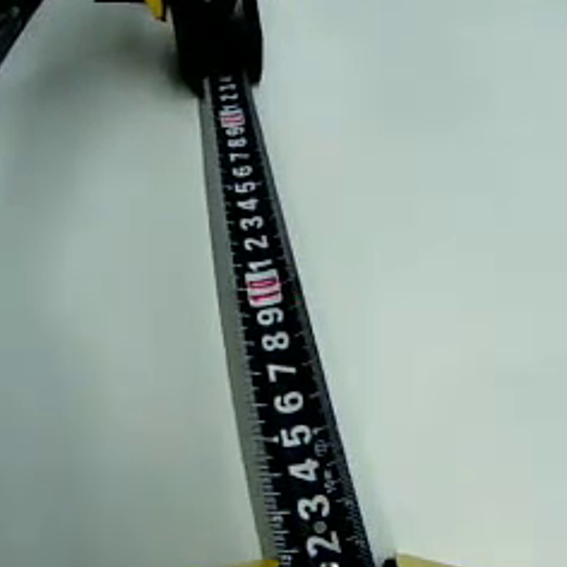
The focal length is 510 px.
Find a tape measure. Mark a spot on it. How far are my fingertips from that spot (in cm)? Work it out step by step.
Where the fingertips would meet: pixel (335, 557), depth ≈ 12.5 cm
Tape measure: pixel (294, 452), depth ≈ 13.5 cm
Ahead = object depth - fingertip depth = 13.5 - 12.5 = 1.0 cm
Right of the fingertips ≈ -1.1 cm
Down from the fingertips ≈ -2.7 cm
Total distance = √(ahead² + right² + down²) = √(1.0² + (-1.1)² + (-2.7)²) = 3.1 cm
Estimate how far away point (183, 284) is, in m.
0.18
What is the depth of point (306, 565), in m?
0.12
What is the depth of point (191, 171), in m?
0.21
